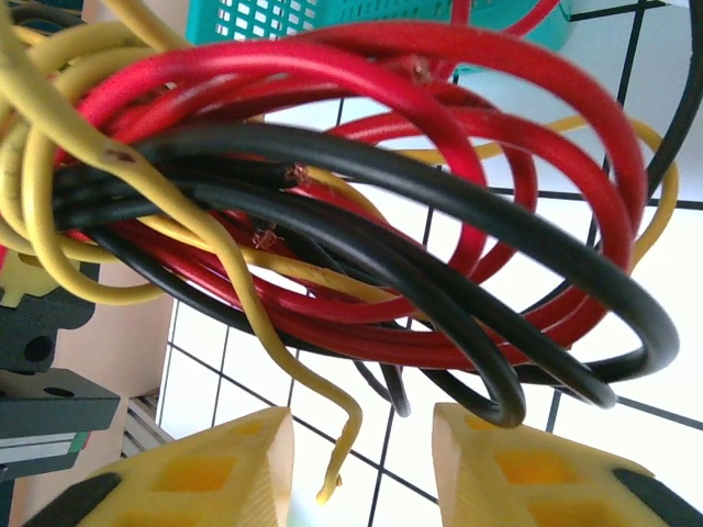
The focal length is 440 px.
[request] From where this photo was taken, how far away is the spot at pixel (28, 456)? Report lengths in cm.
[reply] 9.6 centimetres
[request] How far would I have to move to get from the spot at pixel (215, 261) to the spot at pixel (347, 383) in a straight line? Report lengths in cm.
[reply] 27.4 centimetres
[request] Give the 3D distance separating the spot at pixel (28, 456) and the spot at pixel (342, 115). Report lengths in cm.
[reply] 30.9 centimetres
